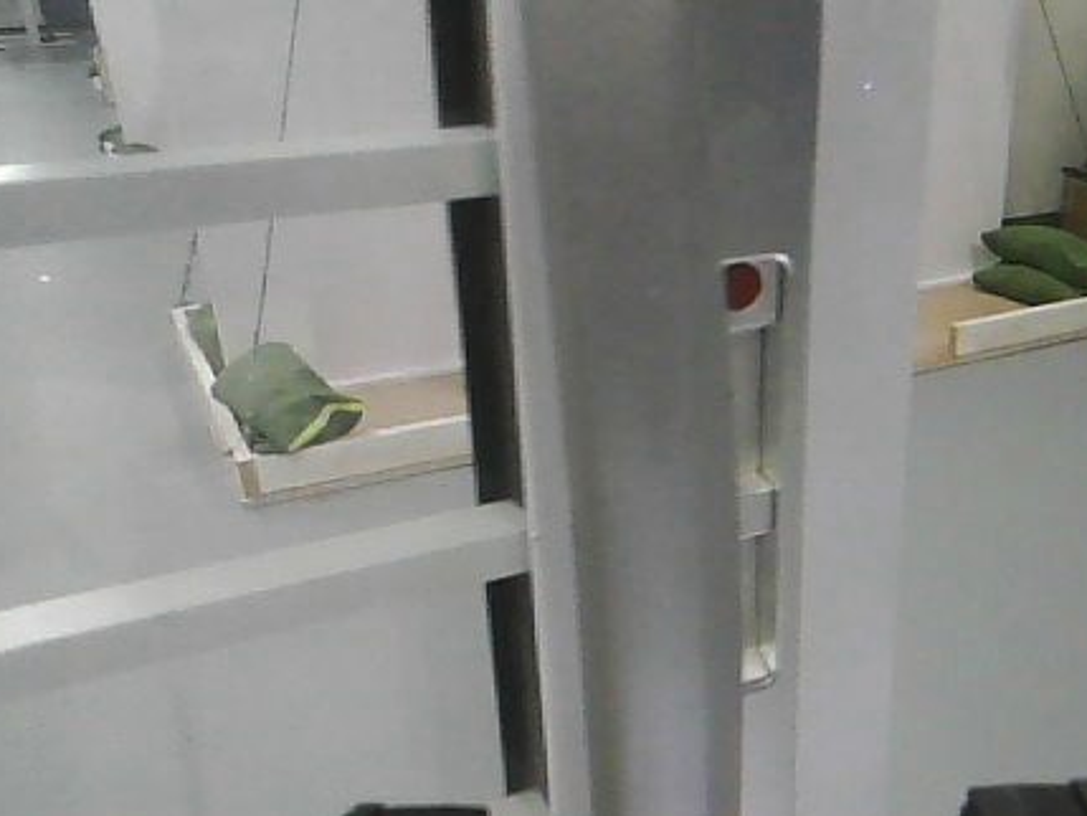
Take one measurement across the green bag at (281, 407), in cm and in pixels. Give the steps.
Physical span ≈ 1.7 cm
Edges: (252, 445), (310, 371)
Span in pixels = √((310 - 252)² + (445 - 371)²) = 94 px
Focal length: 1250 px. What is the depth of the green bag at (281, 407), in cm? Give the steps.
Depth = focal length · physical span / span in pixels = 1250 · 1.7 / 94 = 22.6 cm
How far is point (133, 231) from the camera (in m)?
0.196
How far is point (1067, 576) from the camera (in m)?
2.172
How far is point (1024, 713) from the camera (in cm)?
181.8
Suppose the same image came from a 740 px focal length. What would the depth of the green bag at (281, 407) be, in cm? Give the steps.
Depth = focal length · physical span / span in pixels = 740 · 1.7 / 94 = 13.4 cm
